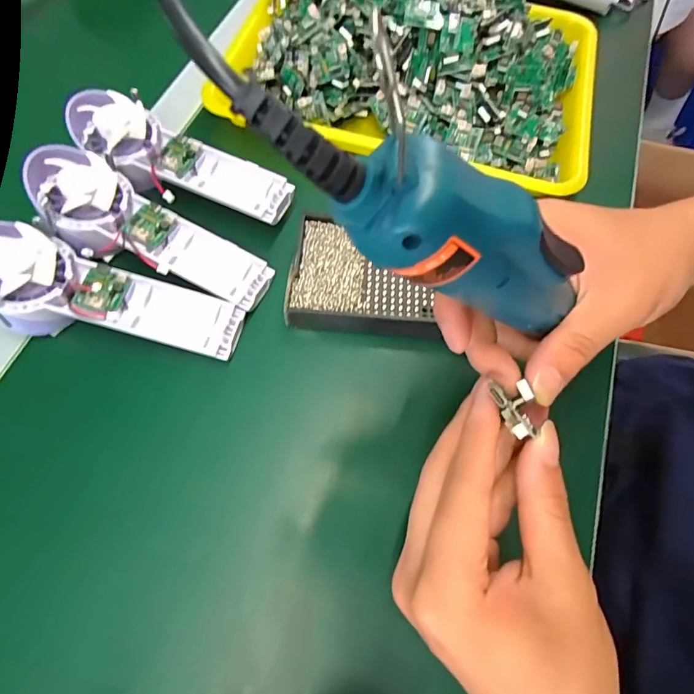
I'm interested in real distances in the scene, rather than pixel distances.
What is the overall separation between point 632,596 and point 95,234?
1.536ft

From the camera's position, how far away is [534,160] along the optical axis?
1.230 feet

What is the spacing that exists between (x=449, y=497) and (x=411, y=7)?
39.4cm

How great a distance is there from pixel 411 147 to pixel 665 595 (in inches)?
13.41

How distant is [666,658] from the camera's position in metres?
0.277

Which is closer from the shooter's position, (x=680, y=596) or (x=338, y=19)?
(x=680, y=596)

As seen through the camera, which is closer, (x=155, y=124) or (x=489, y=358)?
(x=489, y=358)

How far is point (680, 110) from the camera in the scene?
1.191 m

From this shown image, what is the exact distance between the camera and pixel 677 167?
2.776 ft

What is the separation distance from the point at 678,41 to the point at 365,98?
1.097m

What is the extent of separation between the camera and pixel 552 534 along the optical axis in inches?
6.64

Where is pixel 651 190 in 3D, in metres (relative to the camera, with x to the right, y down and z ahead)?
(0.617, -0.317, 0.891)

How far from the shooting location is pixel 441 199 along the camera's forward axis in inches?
4.53

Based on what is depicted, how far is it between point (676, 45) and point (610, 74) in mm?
849

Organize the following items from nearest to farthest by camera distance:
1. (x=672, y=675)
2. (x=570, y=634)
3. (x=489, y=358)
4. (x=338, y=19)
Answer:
(x=570, y=634), (x=489, y=358), (x=672, y=675), (x=338, y=19)

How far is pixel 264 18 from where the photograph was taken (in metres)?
0.432

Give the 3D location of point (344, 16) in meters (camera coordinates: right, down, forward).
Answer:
(-0.002, -0.293, 0.390)

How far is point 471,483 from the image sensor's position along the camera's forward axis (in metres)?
0.173

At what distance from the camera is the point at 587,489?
0.365 meters

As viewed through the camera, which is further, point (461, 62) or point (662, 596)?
point (461, 62)

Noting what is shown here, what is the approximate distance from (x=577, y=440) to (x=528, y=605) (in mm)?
256

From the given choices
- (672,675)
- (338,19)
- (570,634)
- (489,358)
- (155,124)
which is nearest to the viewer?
(570,634)

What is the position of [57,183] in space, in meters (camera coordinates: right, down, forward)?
(-0.200, -0.113, 0.303)
